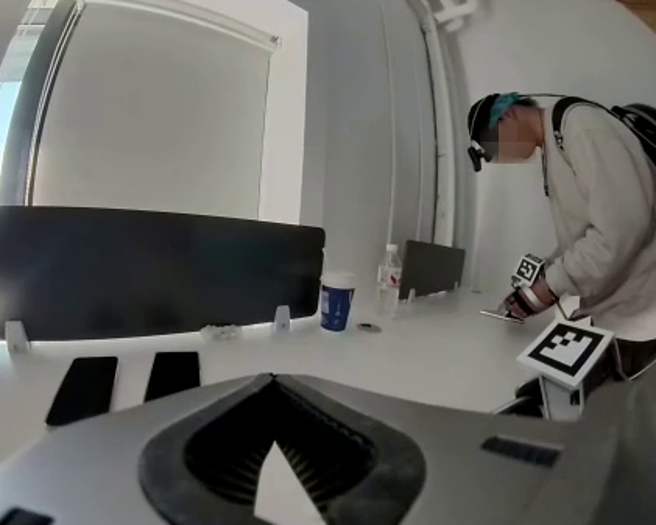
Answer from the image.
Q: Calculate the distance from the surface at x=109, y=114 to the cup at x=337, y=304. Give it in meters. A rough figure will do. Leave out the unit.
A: 0.80
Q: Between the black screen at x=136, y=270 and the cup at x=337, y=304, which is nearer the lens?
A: black screen
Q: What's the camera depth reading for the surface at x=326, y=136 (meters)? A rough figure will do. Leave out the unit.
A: 0.73
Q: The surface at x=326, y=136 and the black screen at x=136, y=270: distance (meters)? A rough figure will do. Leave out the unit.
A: 0.68
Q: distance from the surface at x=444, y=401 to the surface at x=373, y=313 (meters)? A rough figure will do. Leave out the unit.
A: 0.44
